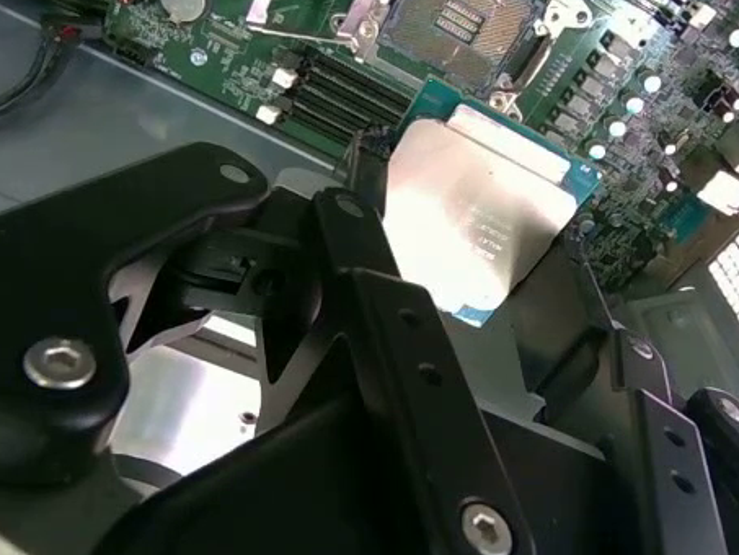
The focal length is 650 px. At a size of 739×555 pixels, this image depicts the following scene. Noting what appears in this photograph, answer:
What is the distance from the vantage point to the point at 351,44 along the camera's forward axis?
293mm

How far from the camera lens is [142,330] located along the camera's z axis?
0.330 feet

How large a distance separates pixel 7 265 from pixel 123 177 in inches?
0.99

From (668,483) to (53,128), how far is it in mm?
249

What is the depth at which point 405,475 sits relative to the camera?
2.59 inches

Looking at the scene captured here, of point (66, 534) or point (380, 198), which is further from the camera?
point (380, 198)

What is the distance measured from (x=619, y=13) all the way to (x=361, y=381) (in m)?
0.260

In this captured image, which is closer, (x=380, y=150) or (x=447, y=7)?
(x=380, y=150)

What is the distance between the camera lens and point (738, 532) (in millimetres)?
96

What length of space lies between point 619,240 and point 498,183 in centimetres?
23.7

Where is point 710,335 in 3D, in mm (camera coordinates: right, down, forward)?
(154, 26, 282)

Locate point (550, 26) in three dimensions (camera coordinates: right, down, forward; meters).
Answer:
(0.081, -0.112, 0.279)

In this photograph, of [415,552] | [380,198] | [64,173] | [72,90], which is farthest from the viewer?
[72,90]

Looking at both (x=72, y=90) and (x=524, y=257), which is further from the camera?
(x=72, y=90)

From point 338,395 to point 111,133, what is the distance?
224mm

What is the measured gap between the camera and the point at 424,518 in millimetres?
61

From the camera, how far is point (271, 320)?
0.363 ft

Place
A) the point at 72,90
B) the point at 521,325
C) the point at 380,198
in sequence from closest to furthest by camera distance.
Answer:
the point at 380,198, the point at 521,325, the point at 72,90

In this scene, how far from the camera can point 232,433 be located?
0.435 metres

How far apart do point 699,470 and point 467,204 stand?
0.075 m

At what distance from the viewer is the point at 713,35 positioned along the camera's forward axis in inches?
10.93

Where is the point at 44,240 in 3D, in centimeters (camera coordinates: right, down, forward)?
(-3.8, -0.4, 7.8)

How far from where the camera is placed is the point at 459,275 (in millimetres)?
155
